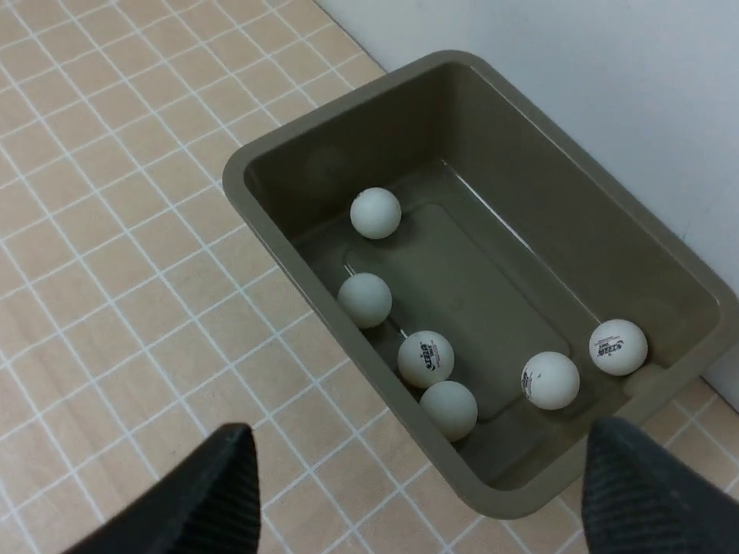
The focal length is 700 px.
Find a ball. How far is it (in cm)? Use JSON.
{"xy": [616, 345], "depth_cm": 49.0}
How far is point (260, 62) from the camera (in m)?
0.648
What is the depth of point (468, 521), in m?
0.459
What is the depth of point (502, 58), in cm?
53.1
